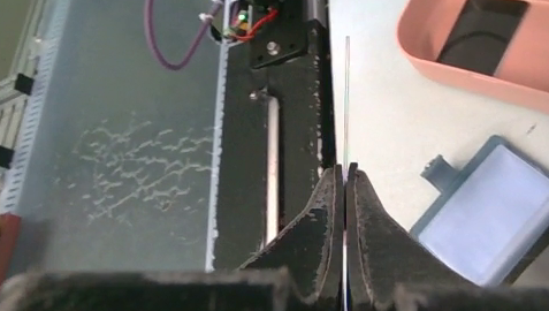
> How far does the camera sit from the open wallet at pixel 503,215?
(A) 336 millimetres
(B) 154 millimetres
(A) 336 millimetres
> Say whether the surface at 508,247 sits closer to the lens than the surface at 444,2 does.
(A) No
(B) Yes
(B) Yes
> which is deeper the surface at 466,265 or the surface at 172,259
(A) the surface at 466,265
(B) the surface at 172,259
(B) the surface at 172,259
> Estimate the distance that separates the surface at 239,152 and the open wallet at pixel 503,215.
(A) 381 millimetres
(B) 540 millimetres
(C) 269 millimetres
(C) 269 millimetres
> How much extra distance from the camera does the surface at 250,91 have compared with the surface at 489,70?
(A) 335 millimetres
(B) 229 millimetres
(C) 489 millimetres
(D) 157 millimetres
(D) 157 millimetres
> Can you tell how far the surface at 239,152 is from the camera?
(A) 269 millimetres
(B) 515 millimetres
(B) 515 millimetres
